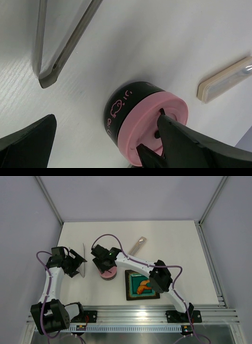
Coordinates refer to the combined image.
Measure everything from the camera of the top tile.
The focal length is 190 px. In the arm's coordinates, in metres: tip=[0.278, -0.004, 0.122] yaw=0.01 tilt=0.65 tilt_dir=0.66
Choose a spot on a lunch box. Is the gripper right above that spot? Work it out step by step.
Lunch box: at (145, 120)
Going straight down, the gripper lands at: (62, 73)
Error right in the image ≈ 0.082 m
Error up in the image ≈ -0.056 m
Image right, in the arm's axes = (cos(yaw), sin(yaw)) = (cos(0.01), sin(0.01)) = (1.000, 0.010)
Image up, in the arm's axes = (-sin(yaw), cos(yaw)) = (-0.010, 1.000)
Move = error right · image right + error up · image up = 0.082 · (1.000, 0.010) + (-0.056) · (-0.010, 1.000) = (0.083, -0.055) m
New position = tip + move = (0.278, -0.004) + (0.083, -0.055) = (0.361, -0.059) m
Length of the move = √(0.083² + (-0.055)²) = 0.100 m
Lined up (within 0.02 m)? 0.100 ≥ 0.02, so no
